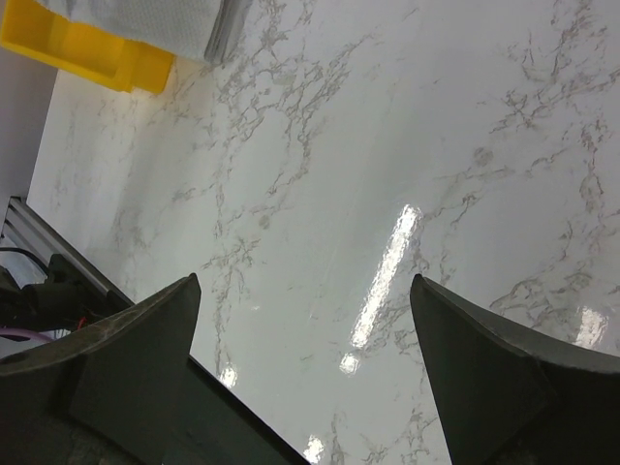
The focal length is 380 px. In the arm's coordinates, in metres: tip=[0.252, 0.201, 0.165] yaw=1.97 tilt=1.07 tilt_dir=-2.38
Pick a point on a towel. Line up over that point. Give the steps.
Towel: at (197, 29)
Where the gripper would land: (418, 279)
Offset right in the picture ≈ -0.204 m
Offset up in the picture ≈ 0.251 m
Picture right, in the arm's axes = (cos(yaw), sin(yaw)) = (cos(1.97), sin(1.97)) = (-0.389, 0.921)
Picture up, in the arm's axes = (-sin(yaw), cos(yaw)) = (-0.921, -0.389)
Move = offset right × picture right + offset up × picture up = -0.204 × (-0.389, 0.921) + 0.251 × (-0.921, -0.389) = (-0.152, -0.286) m
Goal = tip + move = (0.252, 0.201) + (-0.152, -0.286) = (0.100, -0.085) m
Distance to move = √((-0.152)² + (-0.286)²) = 0.324 m
Lined up already (within 0.02 m)? 0.324 ≥ 0.02, so no
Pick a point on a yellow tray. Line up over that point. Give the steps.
Yellow tray: at (128, 68)
Where the gripper would land: (418, 279)
Offset right in the picture ≈ -0.279 m
Offset up in the picture ≈ 0.220 m
Picture right, in the arm's axes = (cos(yaw), sin(yaw)) = (cos(1.97), sin(1.97)) = (-0.389, 0.921)
Picture up, in the arm's axes = (-sin(yaw), cos(yaw)) = (-0.921, -0.389)
Move = offset right × picture right + offset up × picture up = -0.279 × (-0.389, 0.921) + 0.220 × (-0.921, -0.389) = (-0.094, -0.343) m
Goal = tip + move = (0.252, 0.201) + (-0.094, -0.343) = (0.158, -0.142) m
Distance to move = √((-0.094)² + (-0.343)²) = 0.356 m
Lined up already (within 0.02 m)? 0.356 ≥ 0.02, so no
